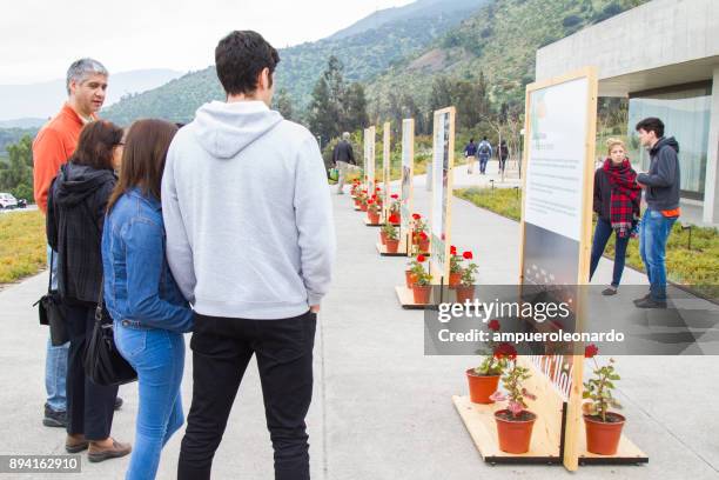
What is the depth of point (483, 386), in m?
4.410
